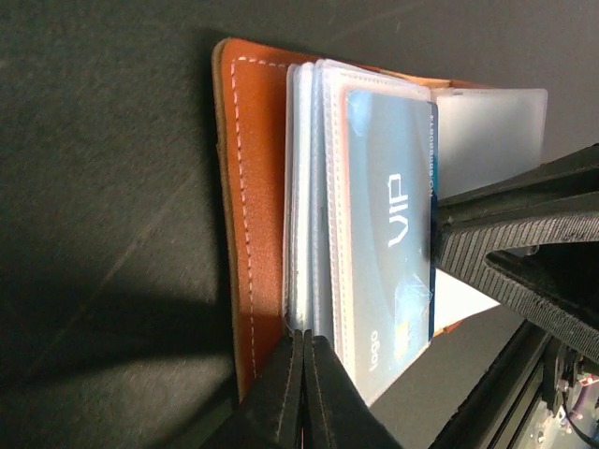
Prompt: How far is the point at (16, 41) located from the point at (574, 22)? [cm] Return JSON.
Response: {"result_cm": 38.6}

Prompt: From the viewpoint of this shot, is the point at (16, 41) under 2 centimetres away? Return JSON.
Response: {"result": false}

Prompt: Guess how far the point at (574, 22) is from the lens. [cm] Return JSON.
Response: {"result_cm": 29.7}

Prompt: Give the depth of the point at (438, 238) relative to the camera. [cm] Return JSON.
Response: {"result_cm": 12.3}

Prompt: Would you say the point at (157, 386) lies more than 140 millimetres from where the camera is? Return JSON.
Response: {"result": false}

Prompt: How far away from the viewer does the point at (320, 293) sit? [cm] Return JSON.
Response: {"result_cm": 9.0}

